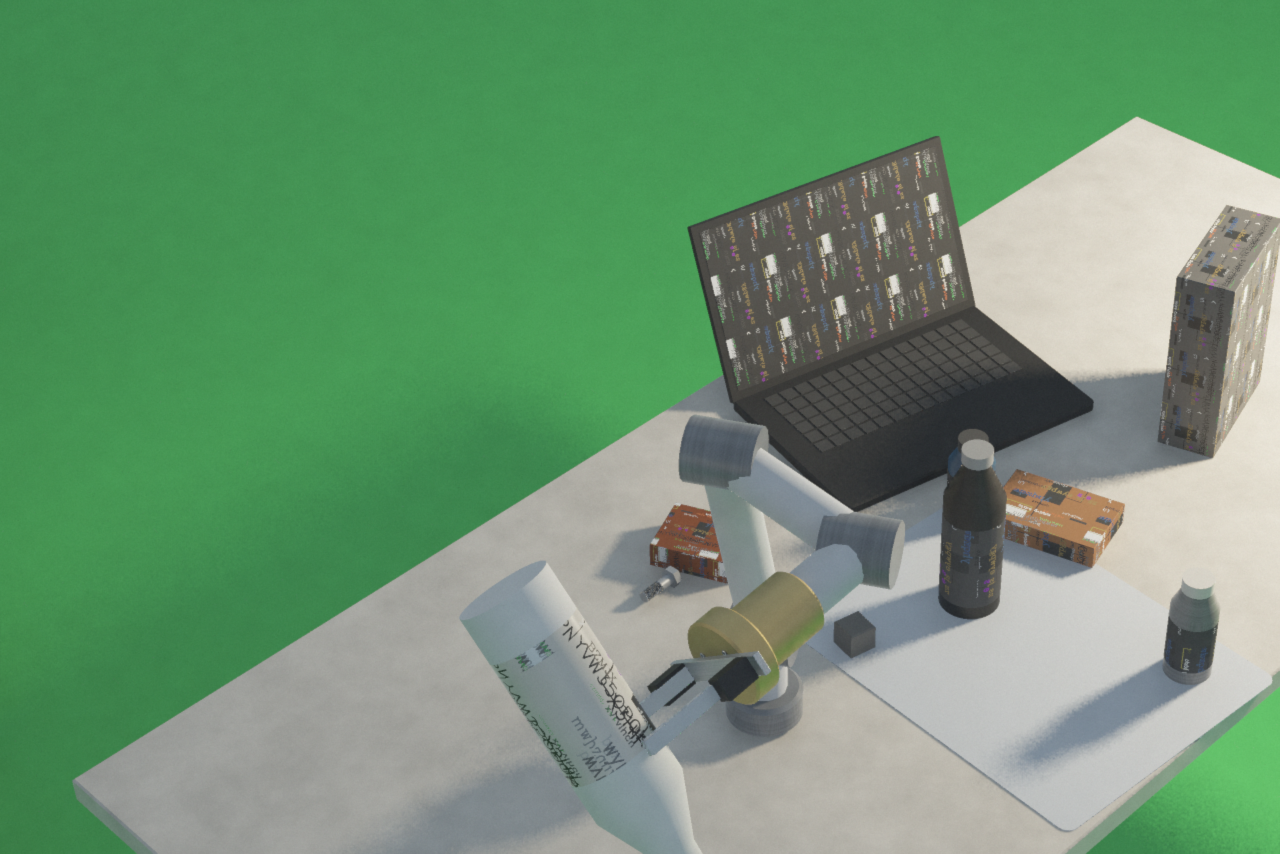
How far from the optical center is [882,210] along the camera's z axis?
276.9cm

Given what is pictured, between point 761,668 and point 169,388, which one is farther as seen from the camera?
point 169,388

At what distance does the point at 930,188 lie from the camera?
2.793 metres

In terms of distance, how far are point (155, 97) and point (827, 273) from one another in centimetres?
270.9

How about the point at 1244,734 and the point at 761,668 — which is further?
the point at 1244,734

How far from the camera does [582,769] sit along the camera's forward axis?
1834 mm

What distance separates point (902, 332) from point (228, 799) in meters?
0.948

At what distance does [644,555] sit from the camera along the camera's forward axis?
2.546 metres

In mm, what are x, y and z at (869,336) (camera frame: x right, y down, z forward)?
(253, -100, 2787)

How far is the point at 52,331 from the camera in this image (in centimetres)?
449.7

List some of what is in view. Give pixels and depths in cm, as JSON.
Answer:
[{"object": "laptop", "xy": [867, 329], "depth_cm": 278.4}, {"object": "block", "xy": [854, 634], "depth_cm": 239.9}]

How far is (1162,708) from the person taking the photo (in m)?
2.347

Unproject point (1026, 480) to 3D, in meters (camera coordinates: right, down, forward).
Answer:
(0.394, 0.055, 2.575)

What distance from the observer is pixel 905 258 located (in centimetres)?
279.2

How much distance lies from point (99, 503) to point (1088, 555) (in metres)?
2.087

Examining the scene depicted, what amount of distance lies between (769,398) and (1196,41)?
273.8cm

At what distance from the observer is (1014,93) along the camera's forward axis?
502.2cm

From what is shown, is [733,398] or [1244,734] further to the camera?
[1244,734]
